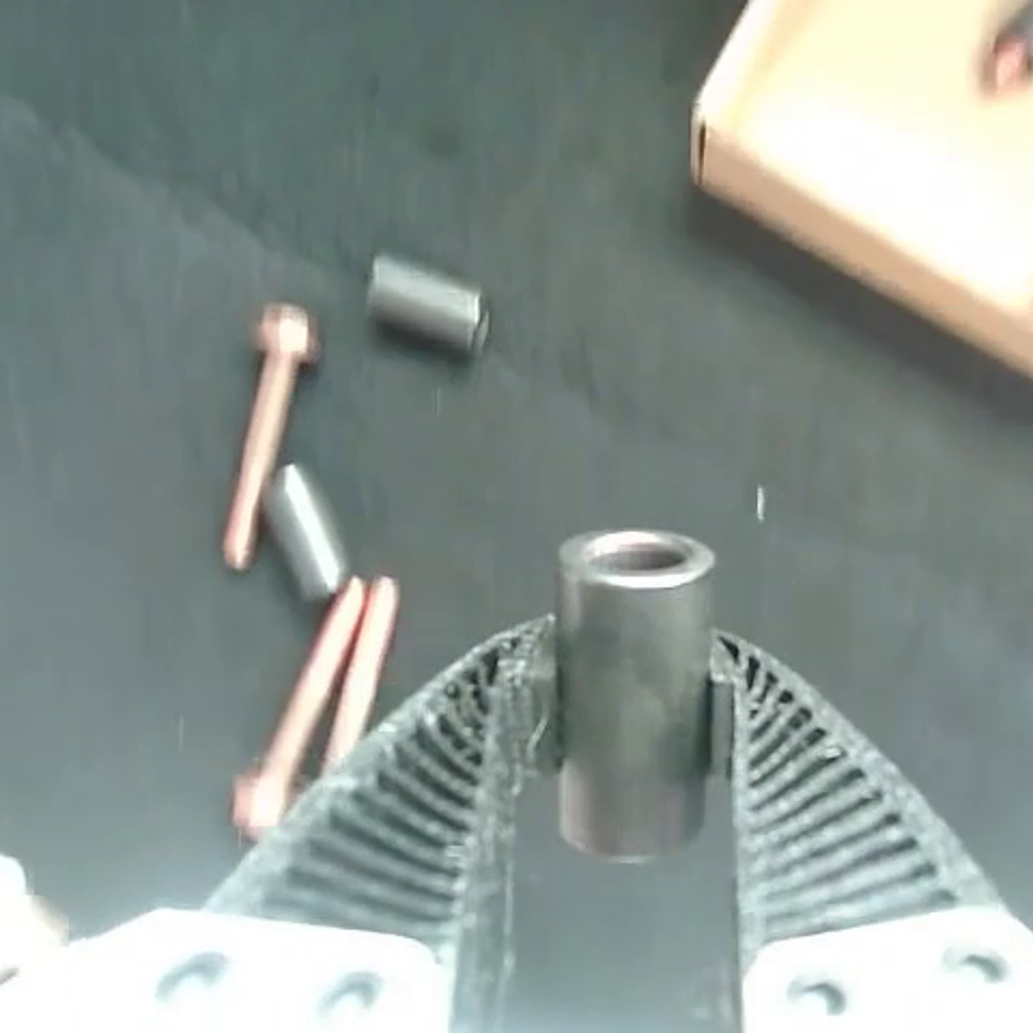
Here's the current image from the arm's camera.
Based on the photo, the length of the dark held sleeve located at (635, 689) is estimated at 42 millimetres.
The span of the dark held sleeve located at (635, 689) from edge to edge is 19 millimetres.
